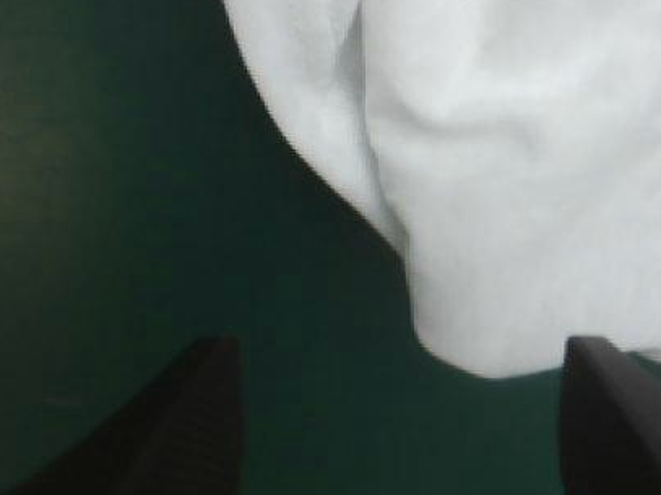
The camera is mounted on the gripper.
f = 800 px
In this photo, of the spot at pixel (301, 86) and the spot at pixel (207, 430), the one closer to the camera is the spot at pixel (207, 430).
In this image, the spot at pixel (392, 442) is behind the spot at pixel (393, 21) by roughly 5 centimetres.
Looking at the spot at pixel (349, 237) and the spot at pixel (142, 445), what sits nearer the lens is the spot at pixel (142, 445).
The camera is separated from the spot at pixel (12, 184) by 19 centimetres.
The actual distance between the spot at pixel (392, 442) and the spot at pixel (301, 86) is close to 10 centimetres.
